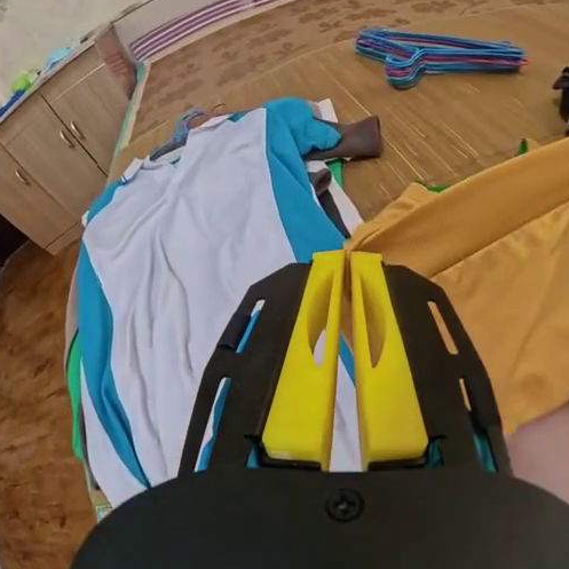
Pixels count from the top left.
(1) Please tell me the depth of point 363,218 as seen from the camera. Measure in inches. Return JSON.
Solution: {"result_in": 18.3}
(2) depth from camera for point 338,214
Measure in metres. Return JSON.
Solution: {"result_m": 0.440}
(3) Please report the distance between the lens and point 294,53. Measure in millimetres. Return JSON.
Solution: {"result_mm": 907}
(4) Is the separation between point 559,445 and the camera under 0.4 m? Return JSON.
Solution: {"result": true}
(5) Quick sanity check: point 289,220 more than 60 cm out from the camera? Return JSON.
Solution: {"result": false}
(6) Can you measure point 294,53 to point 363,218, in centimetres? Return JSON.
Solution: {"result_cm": 81.0}
